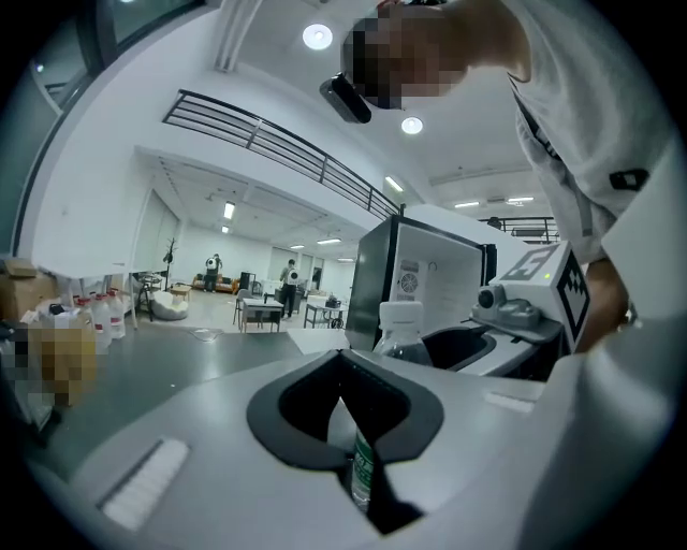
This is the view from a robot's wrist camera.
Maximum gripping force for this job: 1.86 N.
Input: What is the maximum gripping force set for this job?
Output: 1.86 N
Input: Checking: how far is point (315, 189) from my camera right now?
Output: ~2.87 meters
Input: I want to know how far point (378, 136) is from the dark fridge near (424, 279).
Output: ~5.53 meters
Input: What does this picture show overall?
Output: A fisheye view past dark gripper jaws shows a bottle with a white cap, an open dark-sided cabinet with a white interior, a person leaning in with a blurred face, and a large white room with tables and people behind.
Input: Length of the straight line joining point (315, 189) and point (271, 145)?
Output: ~1.20 meters
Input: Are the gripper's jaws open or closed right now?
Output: Partly open, nearly touching at the tips
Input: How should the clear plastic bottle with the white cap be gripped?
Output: Gently around its sides, kept upright
